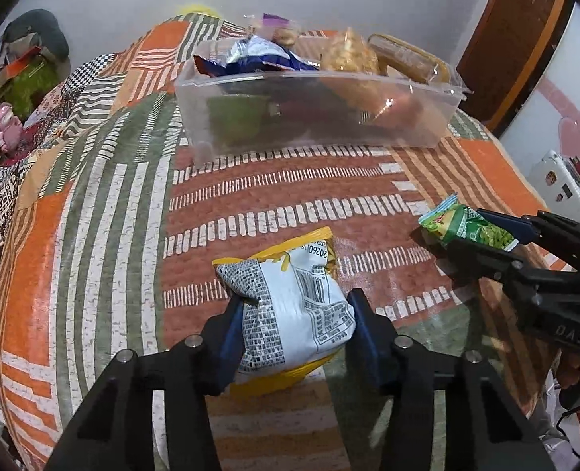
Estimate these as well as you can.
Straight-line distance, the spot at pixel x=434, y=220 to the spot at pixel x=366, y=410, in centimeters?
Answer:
11.7
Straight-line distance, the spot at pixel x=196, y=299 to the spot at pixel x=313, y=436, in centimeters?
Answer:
9.9
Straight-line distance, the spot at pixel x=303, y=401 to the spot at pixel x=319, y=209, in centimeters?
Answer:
11.7
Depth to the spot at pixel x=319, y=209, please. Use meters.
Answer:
0.161
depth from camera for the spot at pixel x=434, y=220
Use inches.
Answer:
5.3
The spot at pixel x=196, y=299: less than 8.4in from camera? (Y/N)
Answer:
Y
